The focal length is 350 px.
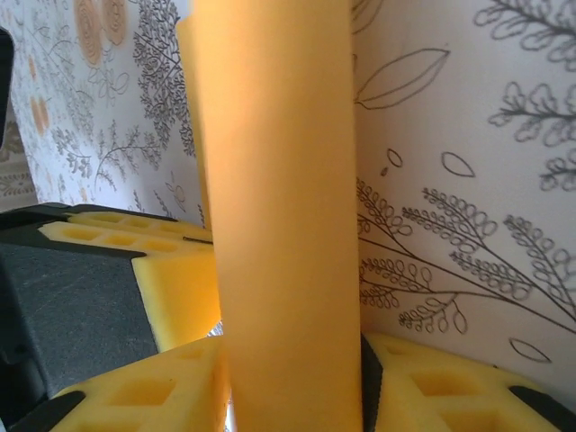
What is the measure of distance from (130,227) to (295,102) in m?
0.088

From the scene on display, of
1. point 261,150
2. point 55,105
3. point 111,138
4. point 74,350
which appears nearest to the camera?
point 261,150

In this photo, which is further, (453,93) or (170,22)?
(170,22)

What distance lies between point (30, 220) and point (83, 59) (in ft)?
0.439

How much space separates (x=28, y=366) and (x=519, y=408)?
12.8 cm

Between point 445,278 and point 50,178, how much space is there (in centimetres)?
41.9

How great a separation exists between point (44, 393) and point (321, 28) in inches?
5.16

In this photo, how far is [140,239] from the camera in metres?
0.111

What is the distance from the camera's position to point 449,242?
0.232 feet

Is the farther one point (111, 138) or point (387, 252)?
point (111, 138)

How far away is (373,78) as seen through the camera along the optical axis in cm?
7.4

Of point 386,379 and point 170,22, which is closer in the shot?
point 386,379

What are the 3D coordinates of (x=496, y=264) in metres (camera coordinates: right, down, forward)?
(0.038, 0.009, 0.065)

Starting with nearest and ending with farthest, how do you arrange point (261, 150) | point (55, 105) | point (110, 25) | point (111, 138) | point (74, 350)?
point (261, 150) → point (74, 350) → point (110, 25) → point (111, 138) → point (55, 105)

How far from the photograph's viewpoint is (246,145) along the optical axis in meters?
0.064

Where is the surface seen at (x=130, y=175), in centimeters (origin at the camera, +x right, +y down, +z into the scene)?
(-8.8, -2.2, 19.3)

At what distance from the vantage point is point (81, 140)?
25.2 cm

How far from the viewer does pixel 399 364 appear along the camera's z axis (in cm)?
7.2

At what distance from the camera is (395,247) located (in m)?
0.081

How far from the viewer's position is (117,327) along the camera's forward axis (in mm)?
97

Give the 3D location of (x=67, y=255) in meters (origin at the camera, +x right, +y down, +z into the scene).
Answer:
(-0.058, 0.010, 0.091)

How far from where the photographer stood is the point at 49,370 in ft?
0.328

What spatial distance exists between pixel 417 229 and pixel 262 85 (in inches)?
1.72
